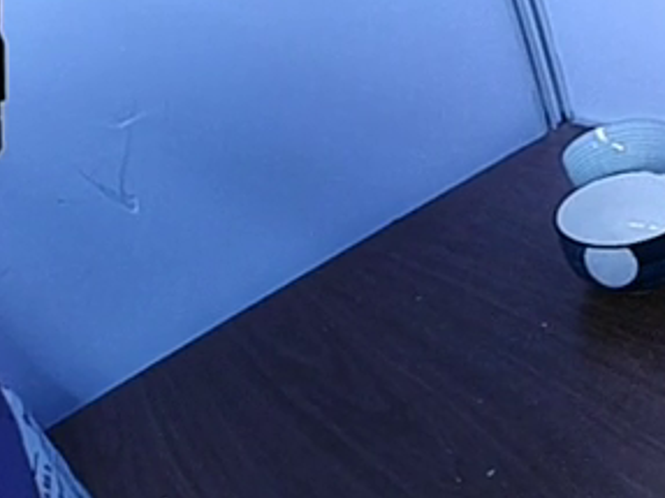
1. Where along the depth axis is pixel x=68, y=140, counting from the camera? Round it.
70 cm
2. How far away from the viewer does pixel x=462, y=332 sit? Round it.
62 cm
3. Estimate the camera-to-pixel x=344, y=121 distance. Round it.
82 cm
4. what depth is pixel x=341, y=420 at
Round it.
57 cm
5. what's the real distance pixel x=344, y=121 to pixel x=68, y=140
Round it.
29 cm
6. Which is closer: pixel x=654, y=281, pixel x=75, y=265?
Pixel x=654, y=281
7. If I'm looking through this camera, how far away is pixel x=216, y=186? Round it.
78 cm
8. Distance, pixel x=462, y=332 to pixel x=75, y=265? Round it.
37 cm
